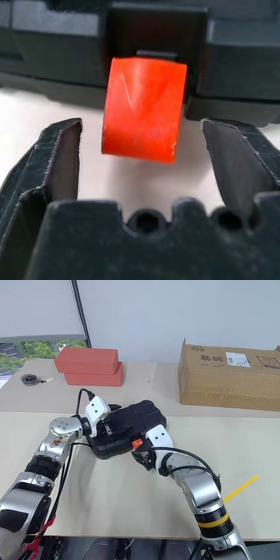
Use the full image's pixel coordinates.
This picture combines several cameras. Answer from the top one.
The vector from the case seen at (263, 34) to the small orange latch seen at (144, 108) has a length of 45 mm.
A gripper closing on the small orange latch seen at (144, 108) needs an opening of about 28 mm.
